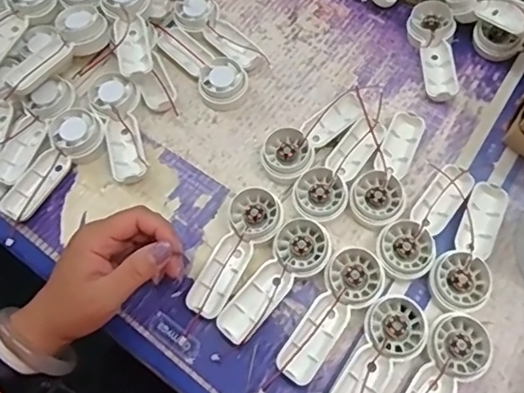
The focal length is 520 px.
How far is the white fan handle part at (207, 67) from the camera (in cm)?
52.1
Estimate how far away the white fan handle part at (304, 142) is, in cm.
48.5
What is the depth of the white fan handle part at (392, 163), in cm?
46.6
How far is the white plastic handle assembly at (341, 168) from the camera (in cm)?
46.1
